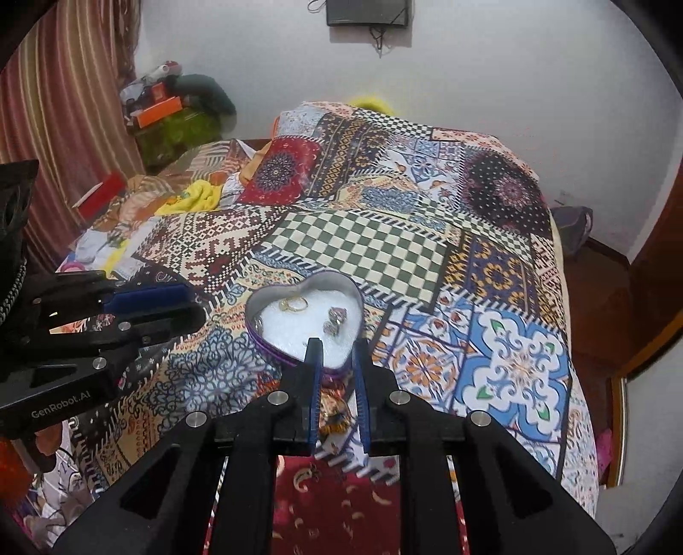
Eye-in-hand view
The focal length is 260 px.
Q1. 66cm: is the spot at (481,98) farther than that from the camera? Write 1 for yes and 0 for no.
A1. 1

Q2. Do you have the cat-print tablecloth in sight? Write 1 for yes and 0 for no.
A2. 0

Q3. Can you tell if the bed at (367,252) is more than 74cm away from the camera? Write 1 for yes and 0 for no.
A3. 0

